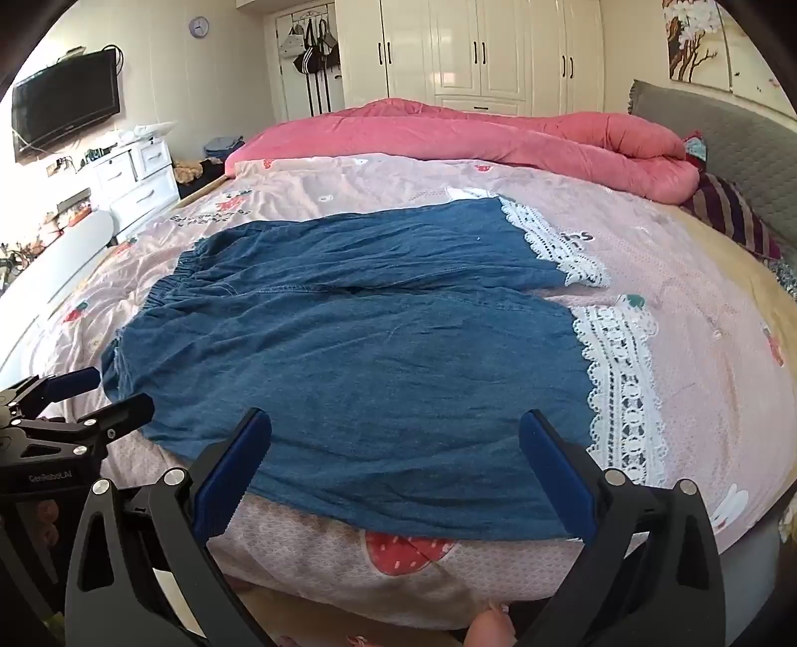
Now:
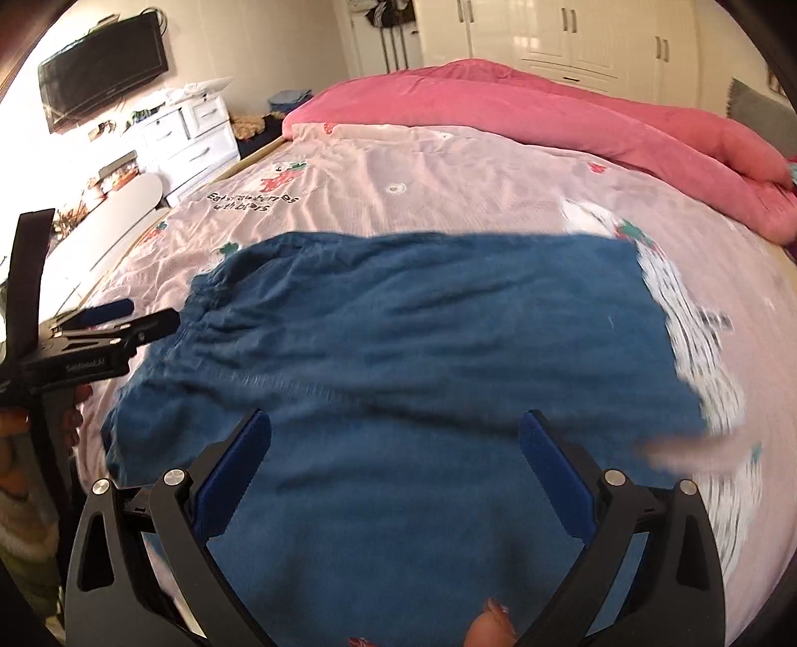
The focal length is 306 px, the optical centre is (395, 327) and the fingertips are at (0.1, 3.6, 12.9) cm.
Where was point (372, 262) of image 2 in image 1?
[312, 232]
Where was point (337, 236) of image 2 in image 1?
[287, 221]
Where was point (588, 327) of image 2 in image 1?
[462, 241]
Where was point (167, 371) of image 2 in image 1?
[166, 303]
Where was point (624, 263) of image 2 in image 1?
[489, 210]
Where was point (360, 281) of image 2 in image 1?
[306, 242]
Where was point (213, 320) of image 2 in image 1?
[201, 274]
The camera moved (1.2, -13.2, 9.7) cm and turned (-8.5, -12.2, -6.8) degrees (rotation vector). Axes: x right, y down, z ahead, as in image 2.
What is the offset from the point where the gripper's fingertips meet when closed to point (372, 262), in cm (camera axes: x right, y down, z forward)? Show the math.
Same point in image 1: (312, 232)
Lens distortion: too large to triangulate
Estimated depth: about 27.8 cm
Right of the camera = (x - centre x) * depth / focal length = (372 - 395) * 27.8 / 306 = -2.1 cm
Down from the camera = (y - centre y) * depth / focal length = (262 - 327) * 27.8 / 306 = -5.9 cm
Offset = (right, down, depth) - fingertips = (-2.1, -5.9, 27.8) - (0.1, 3.6, 12.9) = (-2.2, -9.5, 14.9) cm
Between the fingers? no
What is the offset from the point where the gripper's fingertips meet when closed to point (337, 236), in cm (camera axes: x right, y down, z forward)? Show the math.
Same point in image 1: (287, 221)
Lens distortion: too large to triangulate
Estimated depth: about 30.6 cm
Right of the camera: about -6.1 cm
Down from the camera: about -9.6 cm
Offset = (right, down, depth) - fingertips = (-6.1, -9.6, 30.6) - (0.1, 3.6, 12.9) = (-6.2, -13.2, 17.7) cm
Between the fingers? no
